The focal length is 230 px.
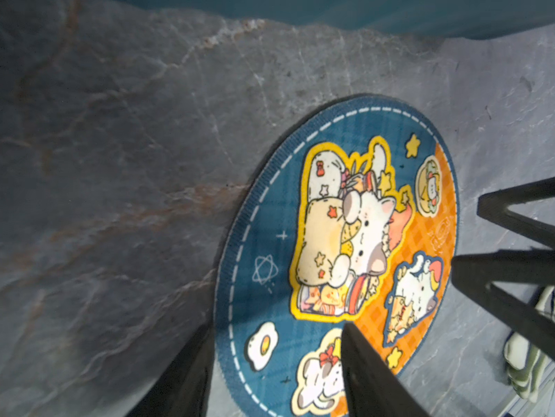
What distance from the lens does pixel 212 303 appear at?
0.10 meters

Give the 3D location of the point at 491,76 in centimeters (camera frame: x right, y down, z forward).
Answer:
(14.6, -8.4, 16.3)

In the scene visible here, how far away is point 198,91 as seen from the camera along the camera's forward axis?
0.258 ft

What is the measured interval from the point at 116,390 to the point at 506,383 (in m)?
0.45

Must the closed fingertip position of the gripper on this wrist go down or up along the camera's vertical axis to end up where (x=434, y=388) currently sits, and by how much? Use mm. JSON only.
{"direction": "down", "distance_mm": 98}

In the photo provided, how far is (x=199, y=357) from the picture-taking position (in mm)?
78

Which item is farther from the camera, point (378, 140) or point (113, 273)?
point (378, 140)

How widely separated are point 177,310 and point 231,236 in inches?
1.31

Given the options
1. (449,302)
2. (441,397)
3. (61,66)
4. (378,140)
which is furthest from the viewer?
(441,397)

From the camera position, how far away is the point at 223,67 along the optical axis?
81mm

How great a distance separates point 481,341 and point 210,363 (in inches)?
11.27

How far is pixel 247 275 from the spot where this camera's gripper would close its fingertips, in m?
0.03

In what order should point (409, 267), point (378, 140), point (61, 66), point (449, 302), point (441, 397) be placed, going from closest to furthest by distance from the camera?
1. point (61, 66)
2. point (378, 140)
3. point (409, 267)
4. point (449, 302)
5. point (441, 397)

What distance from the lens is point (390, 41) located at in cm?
11.5

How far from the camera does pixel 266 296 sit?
0.10 metres

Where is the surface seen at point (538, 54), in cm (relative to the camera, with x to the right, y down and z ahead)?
(20.7, -11.4, 19.0)

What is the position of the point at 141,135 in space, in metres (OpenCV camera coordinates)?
(-0.044, -0.022, 0.073)

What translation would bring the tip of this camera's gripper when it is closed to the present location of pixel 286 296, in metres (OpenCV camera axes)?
(0.007, -0.011, 0.013)

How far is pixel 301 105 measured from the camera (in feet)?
0.32

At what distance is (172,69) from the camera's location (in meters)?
0.07

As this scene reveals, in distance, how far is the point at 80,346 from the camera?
7.5 centimetres

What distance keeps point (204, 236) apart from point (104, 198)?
34 millimetres

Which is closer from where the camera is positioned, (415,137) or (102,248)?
(102,248)

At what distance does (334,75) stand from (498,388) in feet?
1.35

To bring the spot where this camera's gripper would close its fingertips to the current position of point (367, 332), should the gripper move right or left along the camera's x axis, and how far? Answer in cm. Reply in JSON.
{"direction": "right", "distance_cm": 5.7}

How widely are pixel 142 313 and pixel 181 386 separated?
0.03m

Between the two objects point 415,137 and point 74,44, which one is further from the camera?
point 415,137
